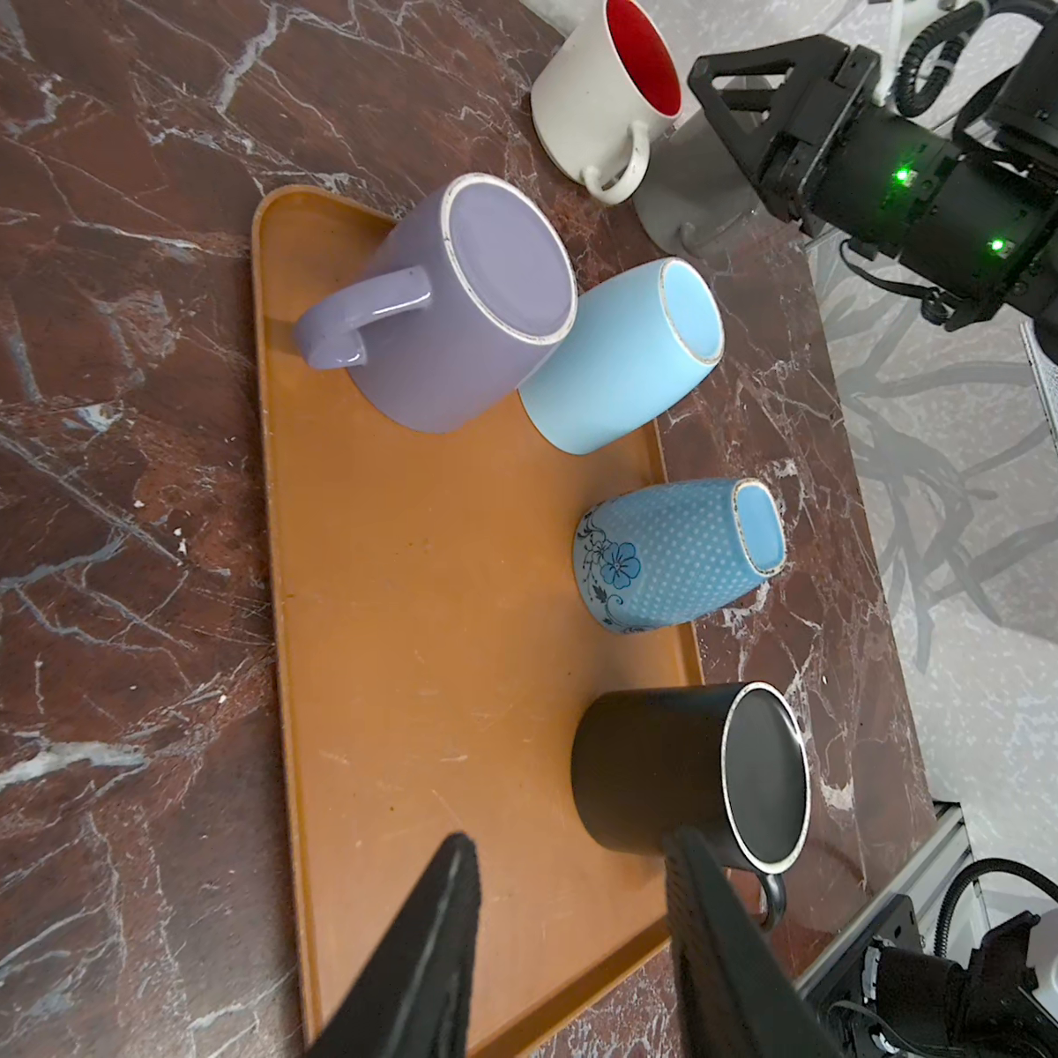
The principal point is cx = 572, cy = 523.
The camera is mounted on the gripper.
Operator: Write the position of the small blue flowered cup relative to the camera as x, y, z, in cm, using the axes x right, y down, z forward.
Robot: (5.6, 0.9, 31.5)
